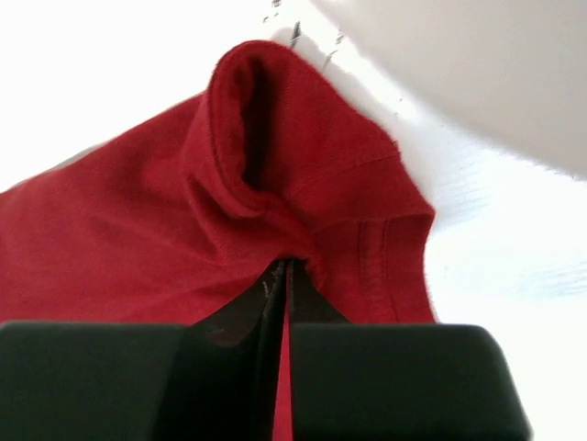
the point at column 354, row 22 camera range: 108 mm
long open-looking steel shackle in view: no
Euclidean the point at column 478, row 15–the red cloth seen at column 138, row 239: 142 mm
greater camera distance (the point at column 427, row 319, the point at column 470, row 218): the point at column 427, row 319
